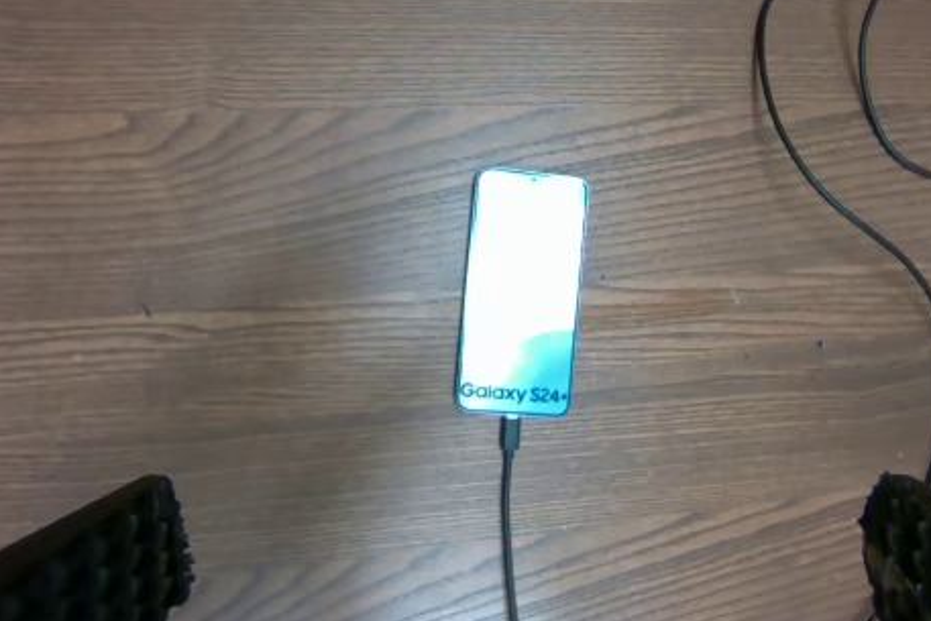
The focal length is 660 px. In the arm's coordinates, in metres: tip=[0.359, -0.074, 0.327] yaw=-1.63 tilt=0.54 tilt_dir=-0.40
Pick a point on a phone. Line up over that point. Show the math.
Phone: pixel (530, 204)
Going straight down, the gripper lands at: (396, 359)
Error right in the picture ≈ 0.084 m
Error up in the picture ≈ 0.102 m
Picture right, in the arm's axes = (cos(yaw), sin(yaw)) = (cos(-1.63), sin(-1.63)) = (-0.059, -0.998)
Picture up, in the arm's axes = (-sin(yaw), cos(yaw)) = (0.998, -0.059)
Move = error right × picture right + error up × picture up = 0.084 × (-0.059, -0.998) + 0.102 × (0.998, -0.059) = (0.097, -0.090) m
Goal = tip + move = (0.359, -0.074) + (0.097, -0.090) = (0.456, -0.164) m
Distance to move = √(0.097² + (-0.090)²) = 0.132 m
Already lined up (within 0.02 m)? 0.132 ≥ 0.02, so no
